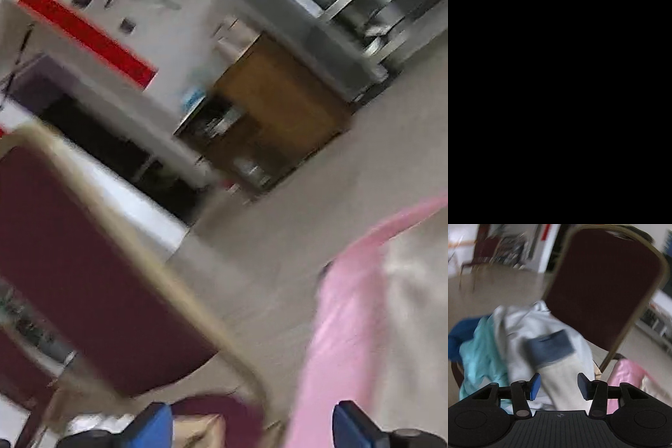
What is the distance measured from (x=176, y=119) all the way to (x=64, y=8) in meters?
1.056

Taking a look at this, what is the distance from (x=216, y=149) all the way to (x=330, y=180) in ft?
2.688

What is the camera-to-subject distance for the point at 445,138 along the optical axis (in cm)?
144.2

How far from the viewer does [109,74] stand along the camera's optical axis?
3.146 metres

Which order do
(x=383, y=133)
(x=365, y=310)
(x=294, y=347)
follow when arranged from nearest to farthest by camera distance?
(x=365, y=310) → (x=294, y=347) → (x=383, y=133)

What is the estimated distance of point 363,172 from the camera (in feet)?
5.911

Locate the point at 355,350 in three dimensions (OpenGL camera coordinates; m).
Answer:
(0.149, -0.143, -0.511)

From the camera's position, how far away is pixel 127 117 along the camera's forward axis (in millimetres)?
3828

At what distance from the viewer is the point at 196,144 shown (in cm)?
268.0

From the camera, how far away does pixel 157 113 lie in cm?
327.4

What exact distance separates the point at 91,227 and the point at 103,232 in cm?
2.1

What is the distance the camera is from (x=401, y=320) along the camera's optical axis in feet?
1.556

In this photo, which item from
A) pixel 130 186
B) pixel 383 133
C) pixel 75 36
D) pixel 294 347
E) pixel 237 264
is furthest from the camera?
pixel 130 186

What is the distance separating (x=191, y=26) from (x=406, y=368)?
2483 mm

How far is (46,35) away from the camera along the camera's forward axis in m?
3.069

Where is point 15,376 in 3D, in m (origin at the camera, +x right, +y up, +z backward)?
(-1.238, -0.846, -2.481)

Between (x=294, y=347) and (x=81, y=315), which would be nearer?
(x=81, y=315)

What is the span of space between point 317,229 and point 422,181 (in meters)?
0.526

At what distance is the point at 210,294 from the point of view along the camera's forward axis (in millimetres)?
2407

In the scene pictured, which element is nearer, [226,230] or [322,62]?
[322,62]

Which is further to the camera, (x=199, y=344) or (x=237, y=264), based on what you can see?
(x=237, y=264)

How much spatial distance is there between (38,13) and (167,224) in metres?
1.957

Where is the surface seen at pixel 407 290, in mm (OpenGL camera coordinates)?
(205, -71, -498)
